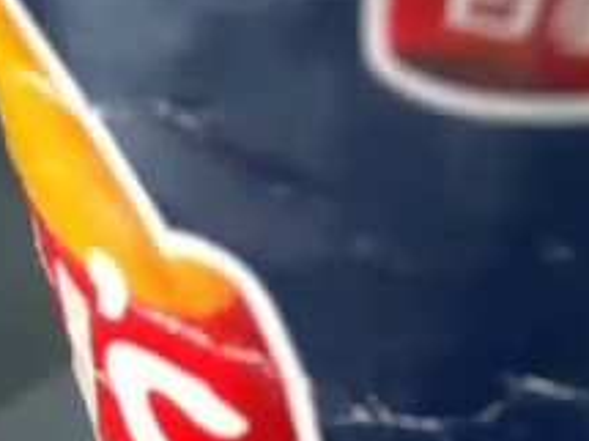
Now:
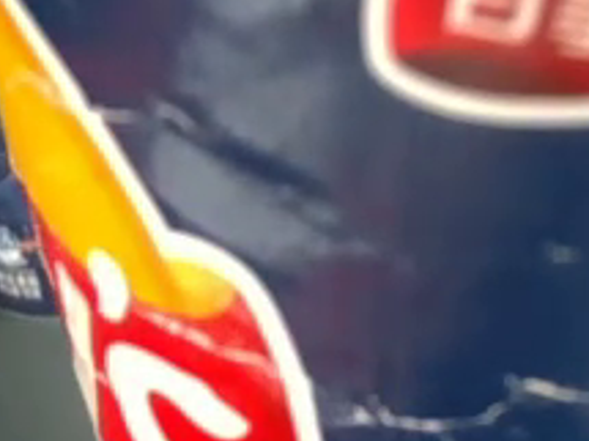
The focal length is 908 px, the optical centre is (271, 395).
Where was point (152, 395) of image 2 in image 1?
on the gripper
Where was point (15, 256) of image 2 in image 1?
hidden
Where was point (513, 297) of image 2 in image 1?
on the gripper
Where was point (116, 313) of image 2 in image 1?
on the gripper
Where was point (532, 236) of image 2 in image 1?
on the gripper
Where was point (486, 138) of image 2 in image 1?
on the gripper
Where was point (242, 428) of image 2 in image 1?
on the gripper
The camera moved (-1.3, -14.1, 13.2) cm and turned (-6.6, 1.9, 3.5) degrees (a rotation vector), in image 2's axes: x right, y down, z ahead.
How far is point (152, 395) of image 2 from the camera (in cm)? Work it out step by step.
In image 1: it moves with the camera, so can't triangulate
Depth by eye ≈ 4.9 cm
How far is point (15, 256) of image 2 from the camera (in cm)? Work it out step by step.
In image 1: hidden, so can't triangulate
Depth by eye ≈ 31.5 cm
